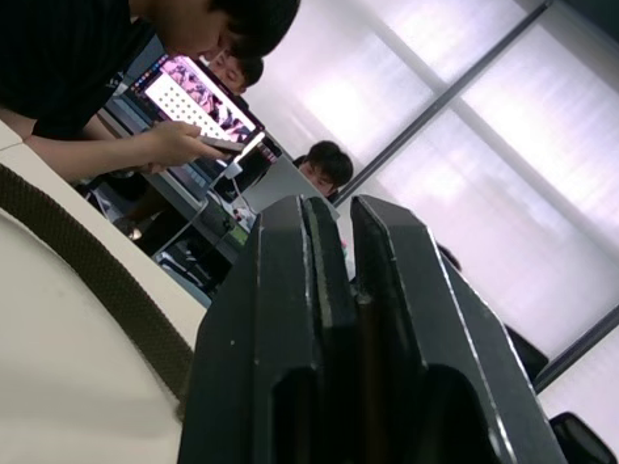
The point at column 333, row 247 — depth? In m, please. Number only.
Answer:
0.08
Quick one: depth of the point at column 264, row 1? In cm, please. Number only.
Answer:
83
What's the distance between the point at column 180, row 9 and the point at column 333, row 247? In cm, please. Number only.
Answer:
88
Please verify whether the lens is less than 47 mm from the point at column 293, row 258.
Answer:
no
